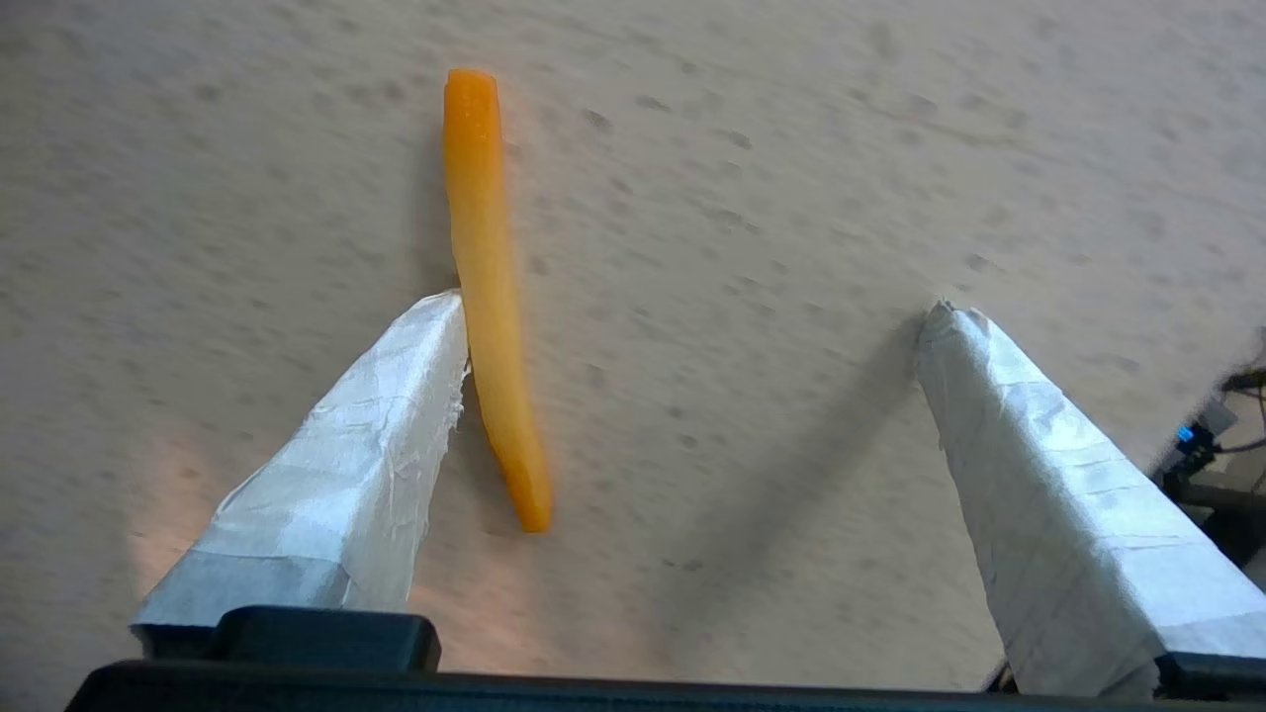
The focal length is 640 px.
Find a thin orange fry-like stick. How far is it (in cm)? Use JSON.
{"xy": [472, 110], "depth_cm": 10.3}
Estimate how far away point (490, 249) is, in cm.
11.2
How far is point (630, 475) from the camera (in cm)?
13.5
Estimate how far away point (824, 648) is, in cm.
15.4
